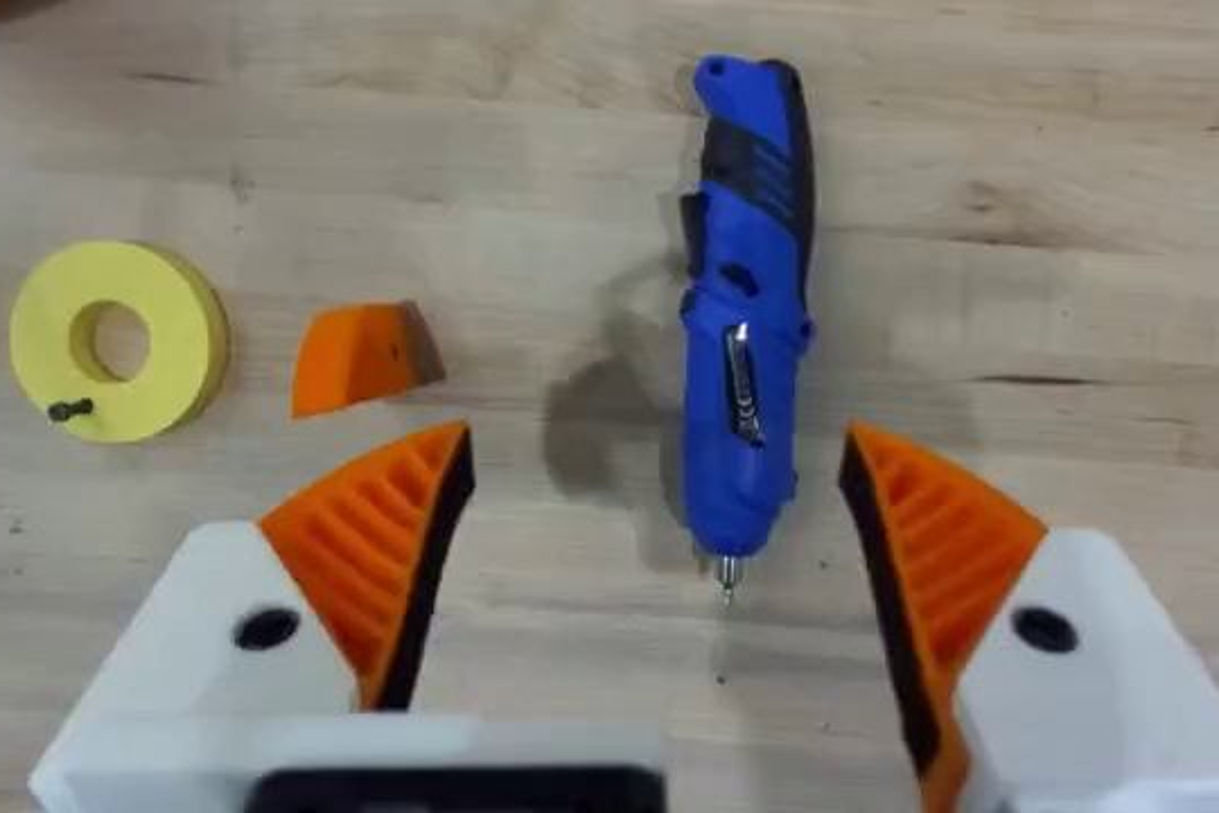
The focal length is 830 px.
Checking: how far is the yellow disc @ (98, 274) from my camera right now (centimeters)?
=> Somewhere near 35.8 centimeters.
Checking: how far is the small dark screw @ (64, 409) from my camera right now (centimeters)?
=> Somewhere near 35.2 centimeters.
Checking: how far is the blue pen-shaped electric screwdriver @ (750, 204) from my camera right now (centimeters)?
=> Somewhere near 32.9 centimeters.
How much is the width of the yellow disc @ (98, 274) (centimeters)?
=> Probably around 9.3 centimeters.
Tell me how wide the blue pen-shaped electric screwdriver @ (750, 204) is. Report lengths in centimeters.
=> It measures about 5.1 centimeters.
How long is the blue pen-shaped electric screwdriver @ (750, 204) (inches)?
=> I'd put the blue pen-shaped electric screwdriver @ (750, 204) at 7.9 inches.
